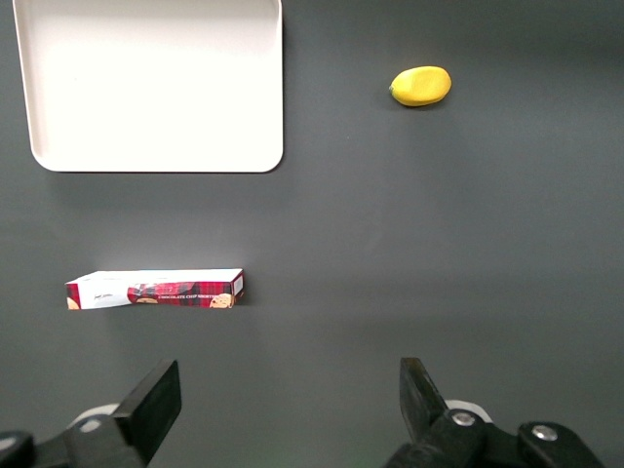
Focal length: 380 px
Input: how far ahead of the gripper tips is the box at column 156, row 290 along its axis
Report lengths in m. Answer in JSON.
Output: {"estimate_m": 0.360}
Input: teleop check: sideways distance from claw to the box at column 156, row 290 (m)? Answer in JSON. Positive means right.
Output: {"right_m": -0.209}
